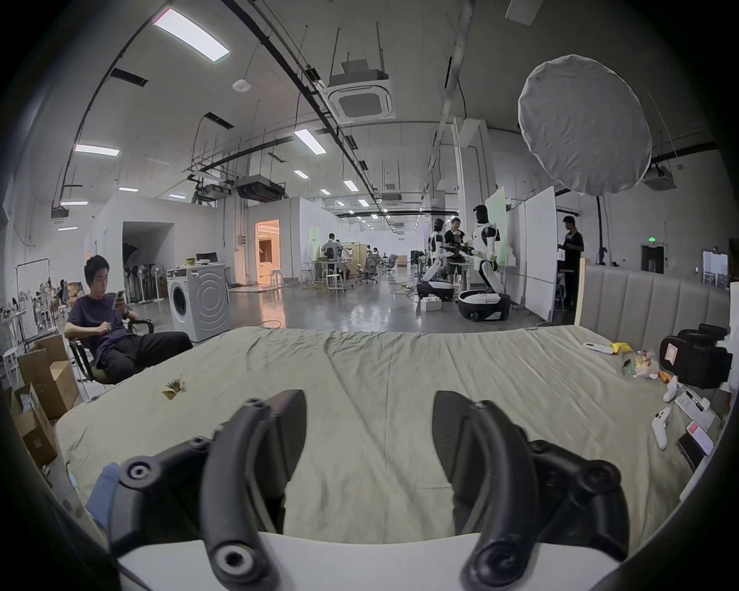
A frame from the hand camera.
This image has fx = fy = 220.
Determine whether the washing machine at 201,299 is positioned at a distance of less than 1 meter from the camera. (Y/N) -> N
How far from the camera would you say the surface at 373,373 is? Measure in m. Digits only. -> 0.66
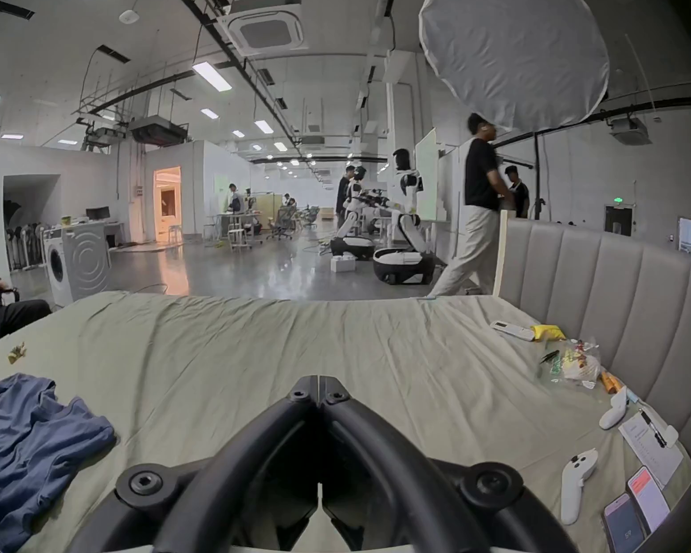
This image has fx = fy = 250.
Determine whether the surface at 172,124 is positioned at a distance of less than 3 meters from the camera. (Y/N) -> N
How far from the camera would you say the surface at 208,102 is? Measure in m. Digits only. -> 5.42
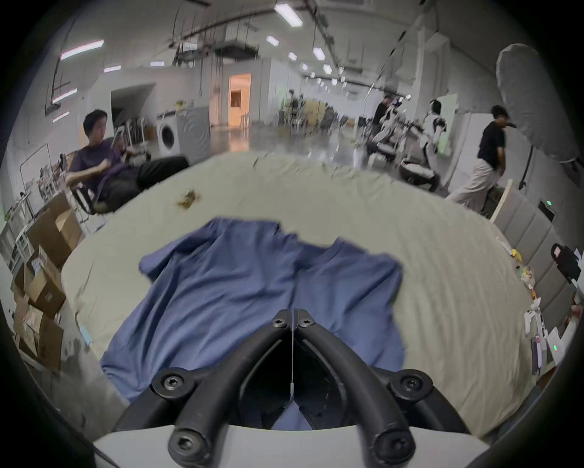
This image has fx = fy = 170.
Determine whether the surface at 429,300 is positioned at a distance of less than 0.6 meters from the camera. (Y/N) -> Y
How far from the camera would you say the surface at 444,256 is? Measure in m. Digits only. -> 0.39
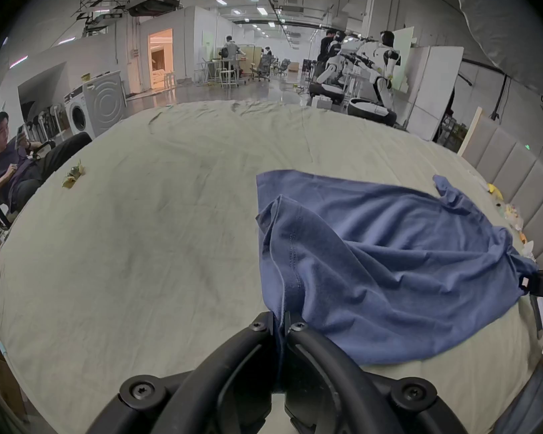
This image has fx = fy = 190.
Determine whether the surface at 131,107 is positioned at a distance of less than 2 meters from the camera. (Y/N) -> N
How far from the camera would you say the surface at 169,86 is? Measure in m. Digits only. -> 4.56
